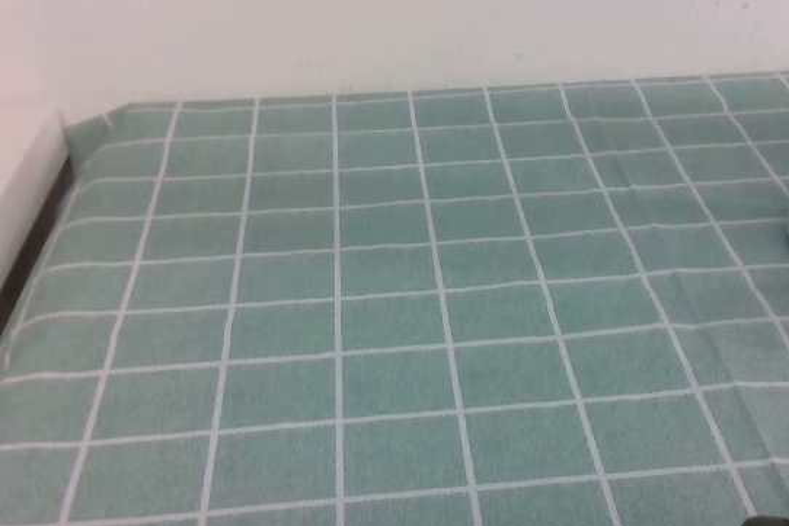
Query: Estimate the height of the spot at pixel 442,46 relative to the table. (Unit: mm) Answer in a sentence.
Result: Its height is 27 millimetres.
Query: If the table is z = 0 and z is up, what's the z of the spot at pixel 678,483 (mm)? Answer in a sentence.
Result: It's 0 millimetres up.
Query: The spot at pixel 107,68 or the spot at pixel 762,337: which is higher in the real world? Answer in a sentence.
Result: It's the spot at pixel 107,68.
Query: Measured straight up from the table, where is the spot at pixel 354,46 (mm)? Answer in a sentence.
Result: It's 29 millimetres up.
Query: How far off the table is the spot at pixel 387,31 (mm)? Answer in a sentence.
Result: Its height is 37 millimetres.
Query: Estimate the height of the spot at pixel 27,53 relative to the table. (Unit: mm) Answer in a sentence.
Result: Its height is 33 millimetres.
